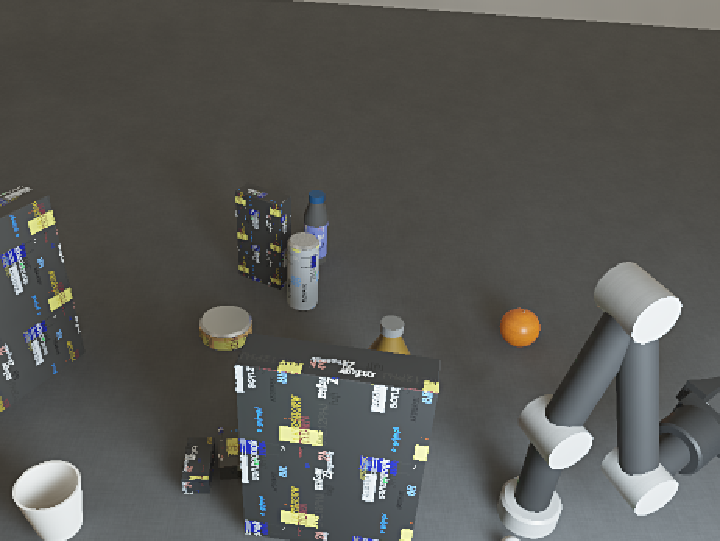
Depth to the box at [334, 441], please.
0.743 m

Which one is farther, camera-wise: the surface at [622, 141] or the cup at [49, 493]?
The surface at [622, 141]

In terms of distance from the camera, by what margin does the surface at [477, 189] exceed the surface at [289, 468]?
0.894 m

